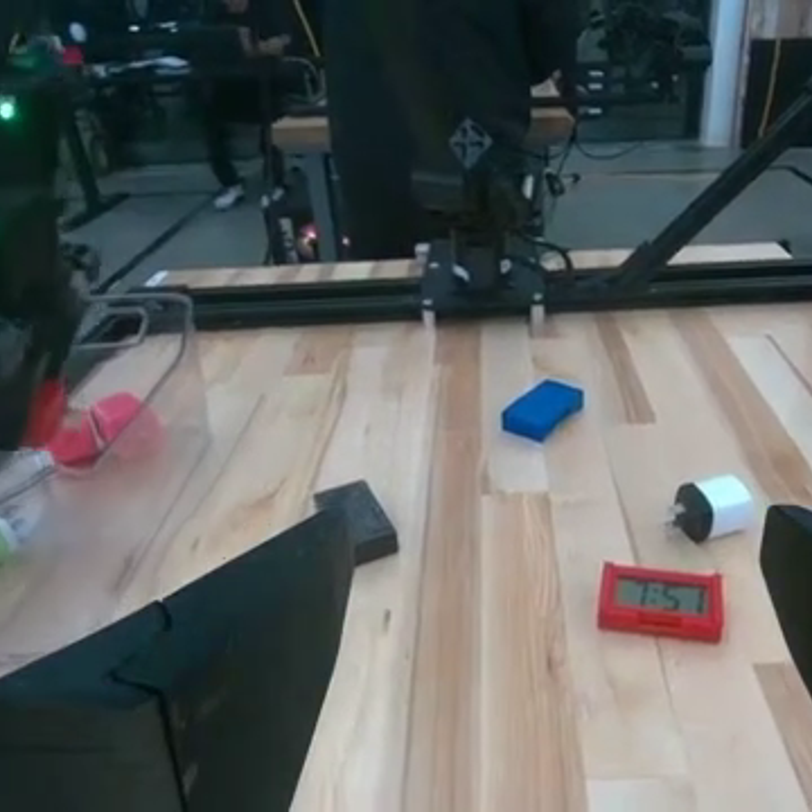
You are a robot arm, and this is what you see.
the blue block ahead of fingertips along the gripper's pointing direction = 0.430 m.
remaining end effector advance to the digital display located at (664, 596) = 0.230 m.
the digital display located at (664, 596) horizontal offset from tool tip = Right: 0.075 m.
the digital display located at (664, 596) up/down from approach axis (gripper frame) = Down: 0.166 m.
